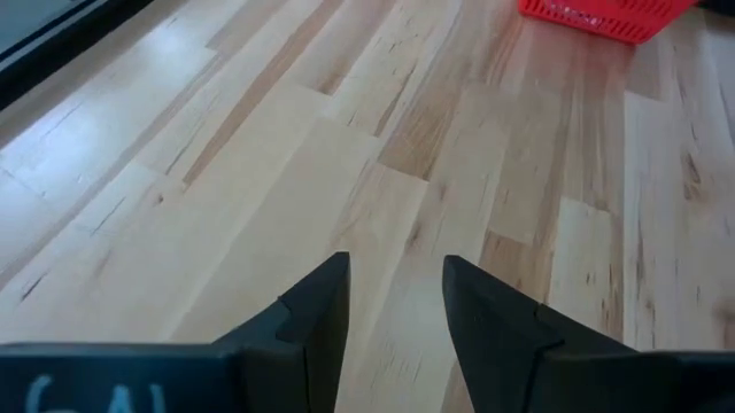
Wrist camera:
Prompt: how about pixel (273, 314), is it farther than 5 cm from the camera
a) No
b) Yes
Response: b

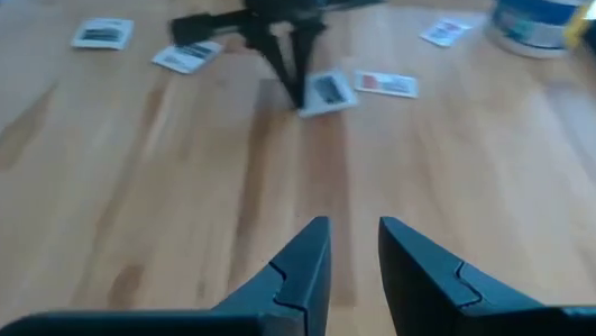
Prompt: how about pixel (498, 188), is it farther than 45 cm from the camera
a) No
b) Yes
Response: a

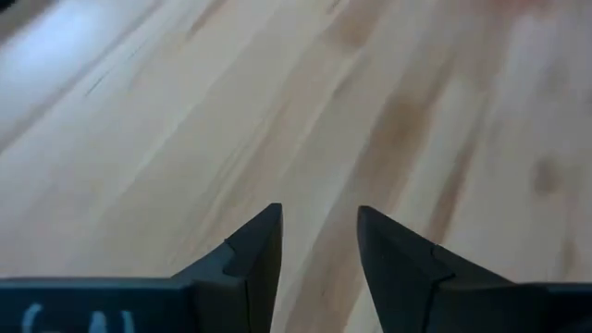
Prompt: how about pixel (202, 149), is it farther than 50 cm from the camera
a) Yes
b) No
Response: b

